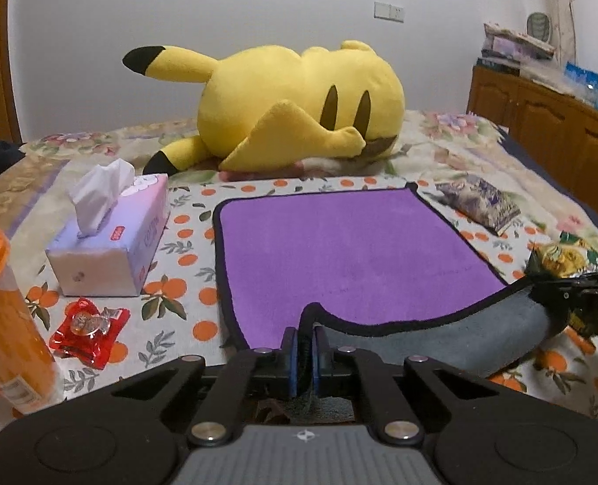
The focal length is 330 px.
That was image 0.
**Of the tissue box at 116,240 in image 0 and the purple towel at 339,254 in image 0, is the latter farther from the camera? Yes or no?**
Yes

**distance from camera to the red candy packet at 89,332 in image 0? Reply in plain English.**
Depth: 21.5 cm.

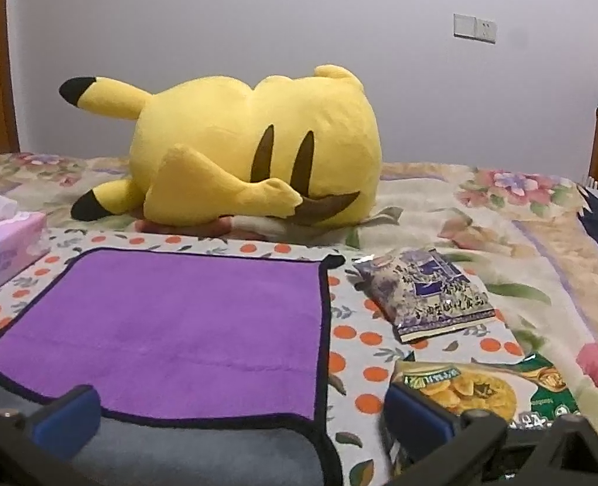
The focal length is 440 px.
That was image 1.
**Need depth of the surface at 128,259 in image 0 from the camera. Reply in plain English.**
Its depth is about 25.1 cm.

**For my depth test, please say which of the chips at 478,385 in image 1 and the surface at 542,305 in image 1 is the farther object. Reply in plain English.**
The surface at 542,305 in image 1, I'd say.

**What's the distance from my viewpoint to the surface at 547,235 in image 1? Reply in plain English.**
The surface at 547,235 in image 1 sits about 68.5 cm away.

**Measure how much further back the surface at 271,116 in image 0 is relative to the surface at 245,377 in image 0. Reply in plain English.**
36.0 cm behind.

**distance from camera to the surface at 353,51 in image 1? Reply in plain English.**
I'd estimate 152.8 cm.

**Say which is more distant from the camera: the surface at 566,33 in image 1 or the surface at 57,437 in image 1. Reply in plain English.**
The surface at 566,33 in image 1 is further.

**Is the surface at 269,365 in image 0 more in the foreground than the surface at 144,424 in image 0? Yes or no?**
No

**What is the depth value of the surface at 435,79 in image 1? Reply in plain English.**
Estimated at 153.4 cm.

